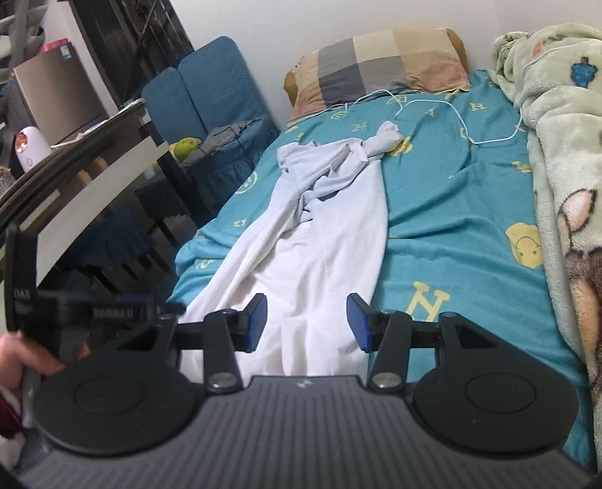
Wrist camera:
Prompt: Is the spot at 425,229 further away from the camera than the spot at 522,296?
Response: yes

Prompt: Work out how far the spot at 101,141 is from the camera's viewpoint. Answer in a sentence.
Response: The spot at 101,141 sits about 66.3 centimetres away.

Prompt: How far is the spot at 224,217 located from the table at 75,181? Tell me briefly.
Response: Looks like 50.1 centimetres.

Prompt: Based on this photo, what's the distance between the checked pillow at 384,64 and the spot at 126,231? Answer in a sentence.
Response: I get 132.6 centimetres.

